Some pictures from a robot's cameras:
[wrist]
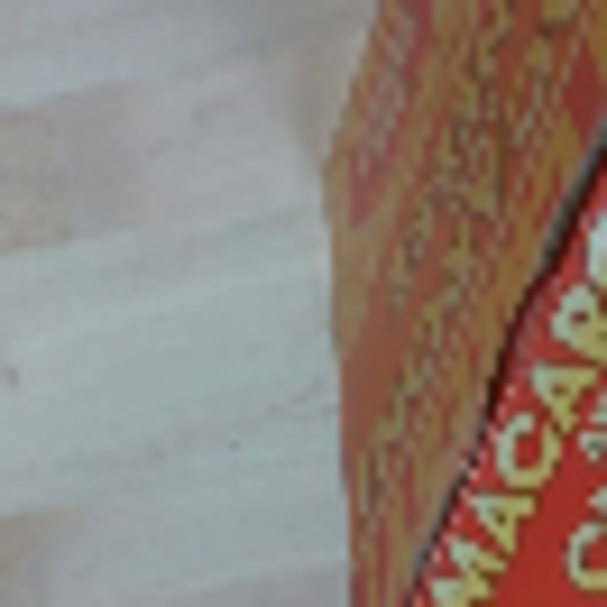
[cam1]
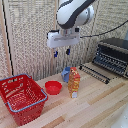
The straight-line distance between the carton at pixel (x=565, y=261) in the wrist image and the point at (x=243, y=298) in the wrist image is 0.171 m.
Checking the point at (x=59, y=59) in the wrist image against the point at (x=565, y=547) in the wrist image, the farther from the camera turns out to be the point at (x=59, y=59) in the wrist image.
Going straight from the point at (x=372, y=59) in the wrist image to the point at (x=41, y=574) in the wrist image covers 0.176 m.
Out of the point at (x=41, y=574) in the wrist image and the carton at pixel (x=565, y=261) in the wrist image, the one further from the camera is the point at (x=41, y=574) in the wrist image.
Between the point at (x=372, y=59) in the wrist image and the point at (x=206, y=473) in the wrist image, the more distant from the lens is the point at (x=206, y=473) in the wrist image.
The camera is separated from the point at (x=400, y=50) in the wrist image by 0.282 m.
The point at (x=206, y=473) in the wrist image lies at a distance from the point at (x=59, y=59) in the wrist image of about 0.112 m.
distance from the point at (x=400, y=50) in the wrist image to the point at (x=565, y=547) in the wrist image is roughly 0.114 m
